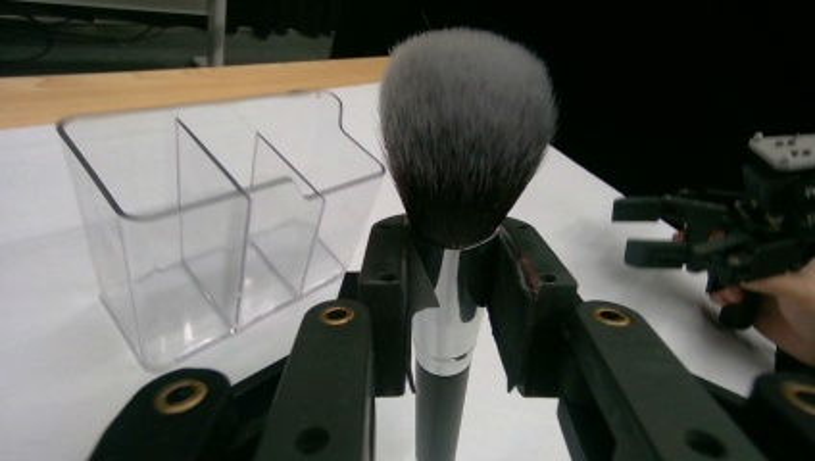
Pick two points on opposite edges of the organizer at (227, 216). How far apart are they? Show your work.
Real span ≈ 11.5 cm
Opposite edges: (209, 104), (263, 316)
Apparent span = √((263 − 209)² + (316 − 104)²) = 219 px
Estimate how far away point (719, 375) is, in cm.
33.2
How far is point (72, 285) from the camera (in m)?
0.21
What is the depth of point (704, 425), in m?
0.05
